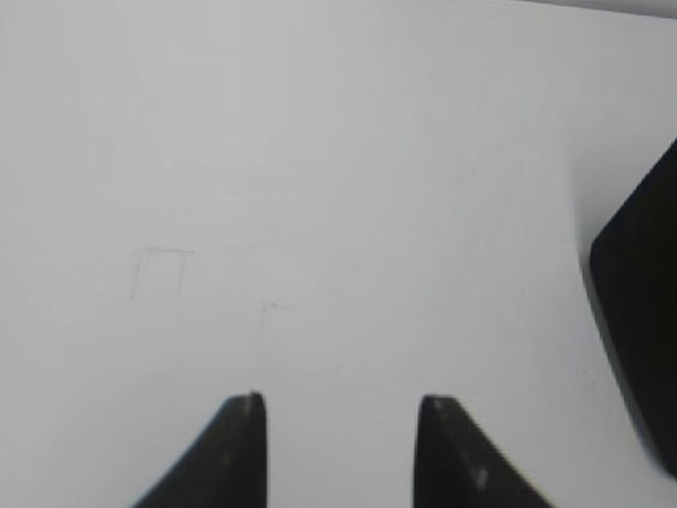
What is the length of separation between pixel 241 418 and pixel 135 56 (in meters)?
0.526

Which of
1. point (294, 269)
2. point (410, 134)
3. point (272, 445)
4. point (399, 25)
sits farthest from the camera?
point (399, 25)

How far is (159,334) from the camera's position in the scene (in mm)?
412

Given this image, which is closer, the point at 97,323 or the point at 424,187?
the point at 97,323

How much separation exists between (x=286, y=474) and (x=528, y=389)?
0.140 metres

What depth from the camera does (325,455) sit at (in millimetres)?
375

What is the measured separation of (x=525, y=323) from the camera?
1.462 feet

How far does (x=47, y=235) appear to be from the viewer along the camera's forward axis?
451mm

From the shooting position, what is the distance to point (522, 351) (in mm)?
432

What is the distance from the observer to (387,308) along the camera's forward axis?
17.39 inches

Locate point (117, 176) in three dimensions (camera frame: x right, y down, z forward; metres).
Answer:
(-0.143, -0.050, 0.491)

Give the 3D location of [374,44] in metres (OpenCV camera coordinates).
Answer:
(0.030, -0.173, 0.631)

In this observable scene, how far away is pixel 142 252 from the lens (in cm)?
45.0

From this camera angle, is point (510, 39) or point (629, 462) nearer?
point (629, 462)

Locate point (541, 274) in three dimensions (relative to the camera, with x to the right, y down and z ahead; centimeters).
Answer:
(12.5, 1.2, 47.5)

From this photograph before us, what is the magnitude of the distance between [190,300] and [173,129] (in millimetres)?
153

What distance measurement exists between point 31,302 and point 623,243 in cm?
33.6

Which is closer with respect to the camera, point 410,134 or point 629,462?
point 629,462

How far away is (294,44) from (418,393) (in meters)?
0.333

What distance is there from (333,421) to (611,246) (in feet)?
0.661

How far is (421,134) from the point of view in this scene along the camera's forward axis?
55.5cm

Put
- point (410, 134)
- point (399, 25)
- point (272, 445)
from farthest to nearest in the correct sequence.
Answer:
point (399, 25), point (410, 134), point (272, 445)

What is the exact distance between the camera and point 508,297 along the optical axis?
458 millimetres
